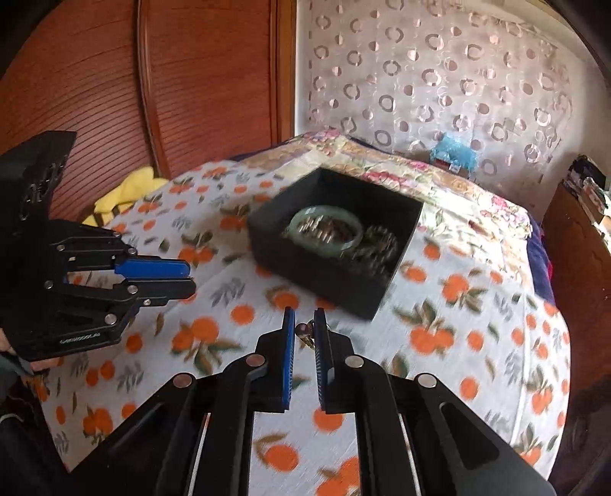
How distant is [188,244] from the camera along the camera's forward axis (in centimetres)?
25.5

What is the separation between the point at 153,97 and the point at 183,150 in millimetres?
279

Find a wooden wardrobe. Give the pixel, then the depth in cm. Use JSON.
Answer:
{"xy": [172, 84], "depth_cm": 59.5}

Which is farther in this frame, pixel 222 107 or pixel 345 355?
pixel 222 107

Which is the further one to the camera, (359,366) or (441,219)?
(441,219)

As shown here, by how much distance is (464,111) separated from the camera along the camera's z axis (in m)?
1.225

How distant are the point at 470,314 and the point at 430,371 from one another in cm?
8.0

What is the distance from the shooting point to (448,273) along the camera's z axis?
0.224 metres

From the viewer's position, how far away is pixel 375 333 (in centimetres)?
18.1

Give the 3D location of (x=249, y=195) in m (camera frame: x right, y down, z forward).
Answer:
(-0.078, -0.088, 0.324)

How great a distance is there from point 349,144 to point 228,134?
0.687m

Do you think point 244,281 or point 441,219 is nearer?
point 244,281

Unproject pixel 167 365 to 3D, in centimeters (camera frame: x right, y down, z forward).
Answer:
(-11.3, 8.9, 15.5)

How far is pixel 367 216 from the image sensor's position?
10.40 inches

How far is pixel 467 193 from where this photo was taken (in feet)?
3.084

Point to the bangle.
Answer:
[328, 229]

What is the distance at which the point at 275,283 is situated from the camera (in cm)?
21.7

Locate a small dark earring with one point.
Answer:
(304,332)

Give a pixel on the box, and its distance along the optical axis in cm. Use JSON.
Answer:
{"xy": [344, 282], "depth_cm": 17.0}

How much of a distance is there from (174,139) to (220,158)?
285mm

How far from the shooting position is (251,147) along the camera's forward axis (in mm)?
1135
